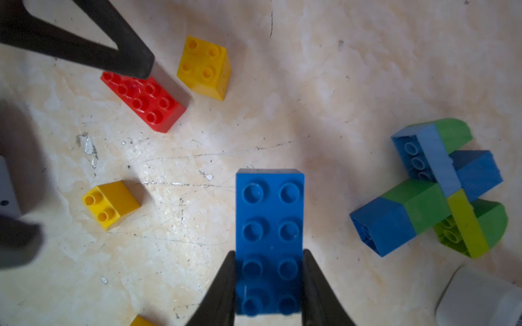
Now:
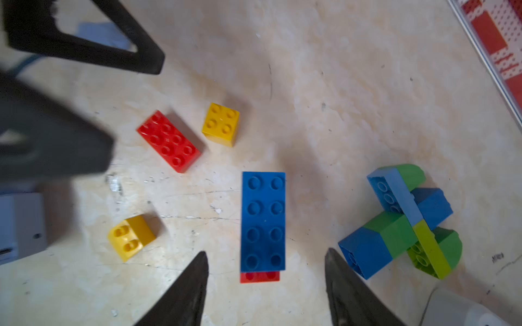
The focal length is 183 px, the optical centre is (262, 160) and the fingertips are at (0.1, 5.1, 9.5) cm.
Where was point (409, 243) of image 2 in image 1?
[439, 217]
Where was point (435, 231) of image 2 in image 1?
[476, 203]
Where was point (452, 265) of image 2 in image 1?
[490, 244]
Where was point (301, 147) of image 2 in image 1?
[309, 100]
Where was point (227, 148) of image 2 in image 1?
[216, 101]
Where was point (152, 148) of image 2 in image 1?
[123, 101]
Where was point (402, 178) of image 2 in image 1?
[441, 137]
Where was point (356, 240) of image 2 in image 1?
[372, 212]
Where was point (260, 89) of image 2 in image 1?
[257, 22]
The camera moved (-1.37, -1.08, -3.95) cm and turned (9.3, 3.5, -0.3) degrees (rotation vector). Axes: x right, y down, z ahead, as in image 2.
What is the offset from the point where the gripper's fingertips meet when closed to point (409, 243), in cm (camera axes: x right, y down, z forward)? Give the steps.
Same point in image 1: (439, 217)
Lens distortion: small
Corrected for the turn = (439, 217) rotated by (-9.3, -3.5, 0.3) degrees = (429, 248)
Disparity in x = 429 - 409 = 20 px
Pixels from centre = 429 - 262 = 167 px
Depth = (focal length * move right - pixels from centre * move ahead) / disparity = (183 * (-1.37) - 167 * (-3.95)) / 20 = (-250.71 - (-659.65)) / 20 = 408.94 / 20 = 20.4 cm
Right of the camera ~ 16.3 cm
Down from the camera ~ 8.7 cm
From the fingertips = (right, down, depth) - fingertips = (16.3, 8.7, 20.4) - (0.1, 5.1, 9.5) = (16.2, 3.6, 10.9) cm
Between the fingers? no
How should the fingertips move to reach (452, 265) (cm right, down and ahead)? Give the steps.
Same point in image 1: (490, 244)
Lens distortion: small
Corrected for the turn = (490, 244) rotated by (-9.3, -3.5, 0.3) degrees = (481, 276)
Disparity in x = 481 - 452 = 29 px
Pixels from centre = 481 - 262 = 219 px
Depth = (focal length * move right - pixels from centre * move ahead) / disparity = (183 * (-1.37) - 219 * (-3.95)) / 29 = (-250.71 - (-865.05)) / 29 = 614.34 / 29 = 21.2 cm
Right of the camera ~ 22.0 cm
Down from the camera ~ 11.5 cm
From the fingertips = (right, down, depth) - fingertips = (22.0, 11.5, 21.2) - (0.1, 5.1, 9.5) = (21.9, 6.4, 11.7) cm
Between the fingers? no
